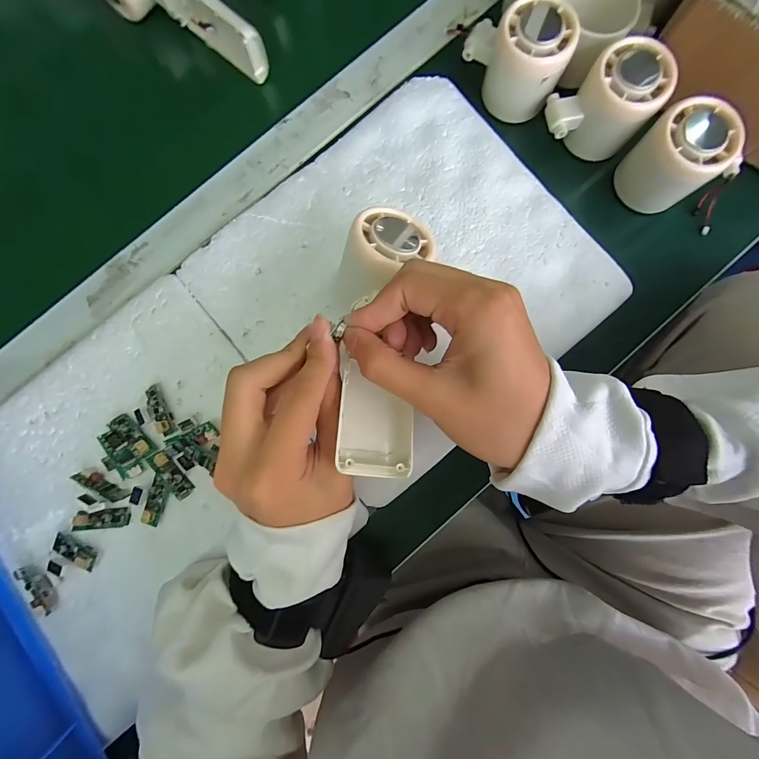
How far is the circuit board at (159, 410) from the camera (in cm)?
26.6
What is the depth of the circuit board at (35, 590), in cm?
25.6
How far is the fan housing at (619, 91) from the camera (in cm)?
26.5
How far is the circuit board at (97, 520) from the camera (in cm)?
25.8
